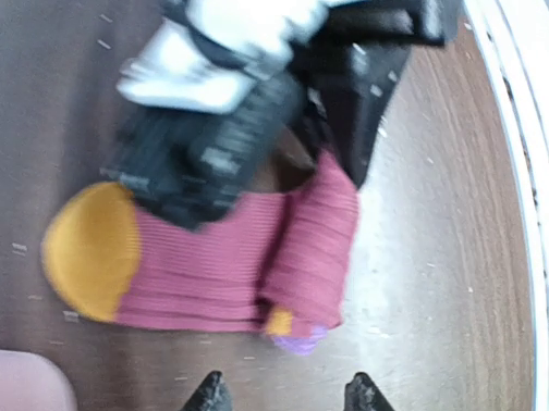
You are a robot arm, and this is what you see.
Operator: Judging from the image, how far is the surface at (x=531, y=75) from the socks seen at (x=220, y=265)?
Robot: 0.292 metres
Operator: Along the viewing direction, how far away is the socks seen at (x=220, y=265)?
Robot: 0.175 metres
Operator: Please report the distance between the lens and the surface at (x=125, y=48).
Robot: 0.201 metres
Operator: Camera-to-surface at (x=169, y=308) range?
Robot: 0.170 metres
Operator: How far does the surface at (x=523, y=85) lie from the point of view of this shot?
Robot: 0.244 metres
Operator: What is the distance between the camera and the surface at (x=108, y=9)?
Robot: 0.205 metres
Operator: Tell me how far into the scene the surface at (x=19, y=295) sits, measured from the camera.
Robot: 0.164 metres
